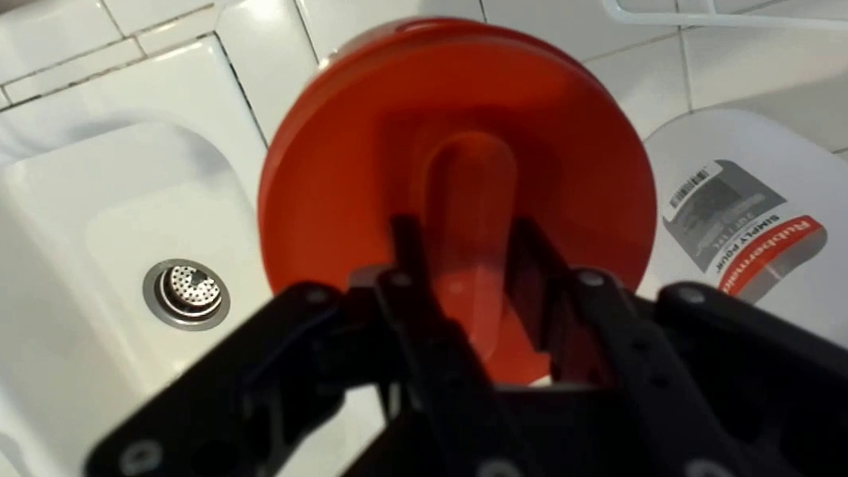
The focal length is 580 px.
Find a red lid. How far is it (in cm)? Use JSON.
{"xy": [454, 127], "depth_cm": 15.1}
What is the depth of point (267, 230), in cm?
15.9
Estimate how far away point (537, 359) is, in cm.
17.5
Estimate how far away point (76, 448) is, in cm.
69.4
